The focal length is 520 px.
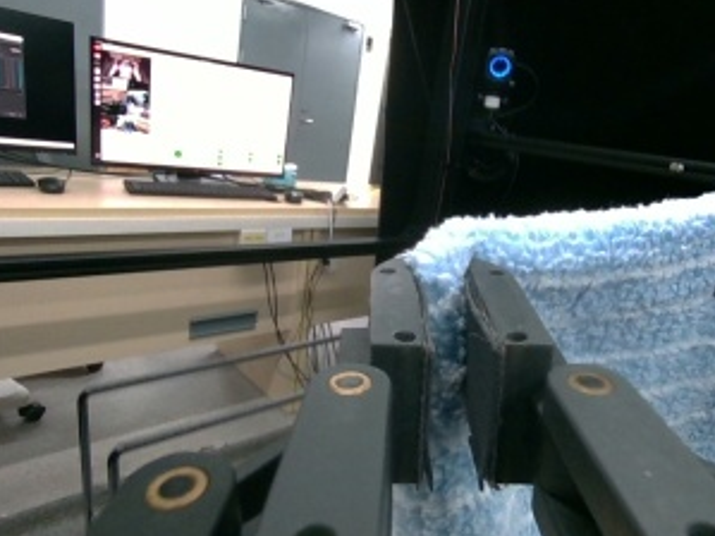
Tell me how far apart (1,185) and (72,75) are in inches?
15.14

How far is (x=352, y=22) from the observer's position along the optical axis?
4398mm

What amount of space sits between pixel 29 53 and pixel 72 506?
1192mm

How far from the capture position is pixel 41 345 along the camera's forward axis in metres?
1.305

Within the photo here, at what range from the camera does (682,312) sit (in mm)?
144

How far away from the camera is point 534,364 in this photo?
0.074m

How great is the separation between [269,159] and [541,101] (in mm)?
954

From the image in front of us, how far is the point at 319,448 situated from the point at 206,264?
1.113 m

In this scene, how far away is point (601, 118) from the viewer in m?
1.229

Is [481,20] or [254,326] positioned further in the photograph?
[254,326]

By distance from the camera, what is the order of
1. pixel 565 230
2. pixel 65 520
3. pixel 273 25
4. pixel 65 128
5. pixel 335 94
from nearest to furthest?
pixel 565 230
pixel 65 520
pixel 65 128
pixel 273 25
pixel 335 94

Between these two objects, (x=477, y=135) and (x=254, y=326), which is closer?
(x=477, y=135)

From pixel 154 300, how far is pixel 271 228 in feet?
1.249

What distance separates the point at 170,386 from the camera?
192.8 cm

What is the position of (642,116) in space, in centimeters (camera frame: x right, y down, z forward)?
(65.3, -34.9, 115.6)

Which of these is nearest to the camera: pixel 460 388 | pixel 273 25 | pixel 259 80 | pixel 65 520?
pixel 460 388

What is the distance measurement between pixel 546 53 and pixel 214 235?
1005mm

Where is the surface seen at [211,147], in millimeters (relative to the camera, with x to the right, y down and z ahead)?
(-477, -398, 1738)

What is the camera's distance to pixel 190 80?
5.359 ft

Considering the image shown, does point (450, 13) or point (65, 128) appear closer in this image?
point (450, 13)

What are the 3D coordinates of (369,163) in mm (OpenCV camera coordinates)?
(120, -975, 4889)

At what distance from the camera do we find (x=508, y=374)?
0.074 metres

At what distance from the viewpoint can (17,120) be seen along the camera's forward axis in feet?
4.809
